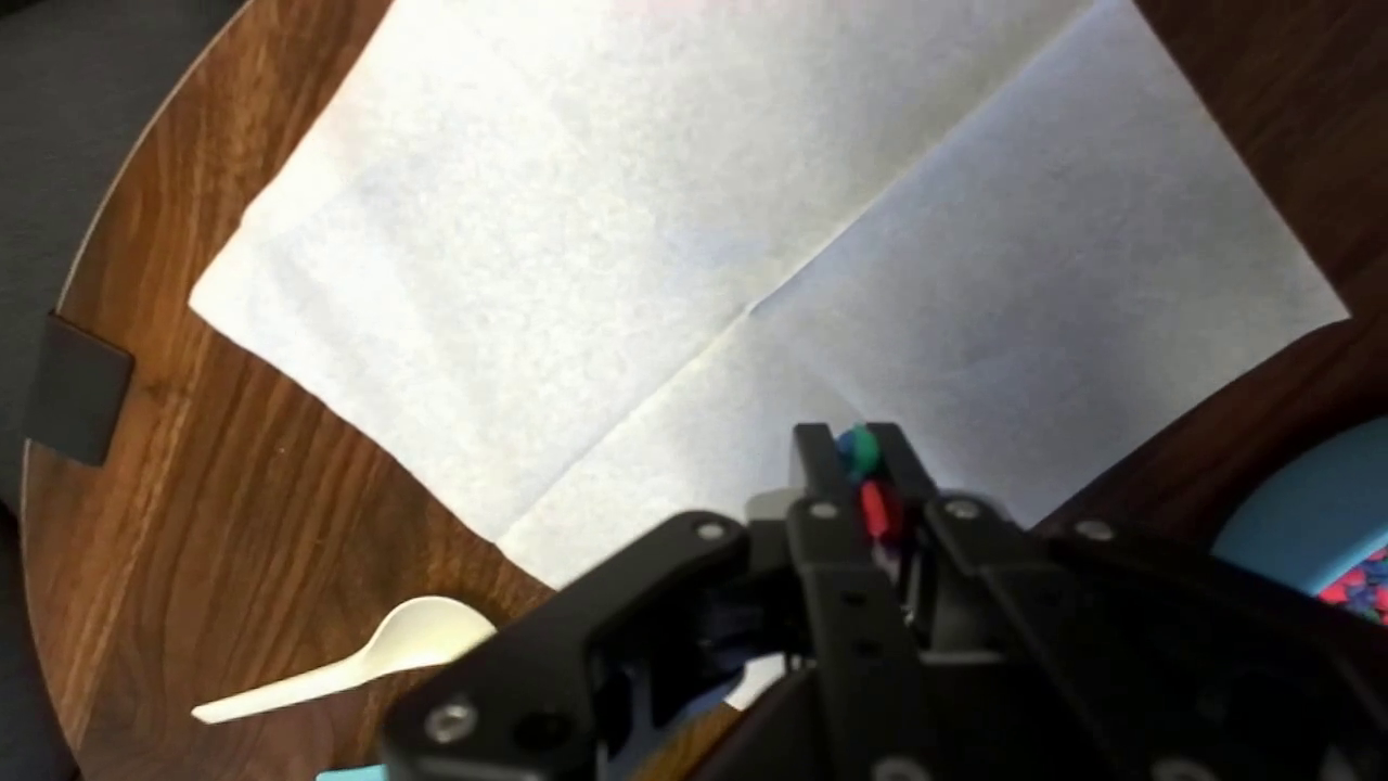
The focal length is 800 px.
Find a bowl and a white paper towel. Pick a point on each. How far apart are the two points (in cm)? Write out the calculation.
Bowl: at (1292, 522), depth ~ 21.4 cm
White paper towel: at (522, 228), depth ~ 22.6 cm
Difference in the image plane ~ 22.5 cm
Depth difference = 22.6 - 21.4 = 1.2 cm
Distance = sqrt(difference in the image plane**2 + depth difference**2) = sqrt(22.5**2 + 1.2**2) = 22.5 cm
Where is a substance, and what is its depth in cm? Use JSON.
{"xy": [863, 455], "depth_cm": 16.4}
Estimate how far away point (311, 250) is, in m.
0.233
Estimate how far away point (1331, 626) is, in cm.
9.9
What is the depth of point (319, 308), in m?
0.241
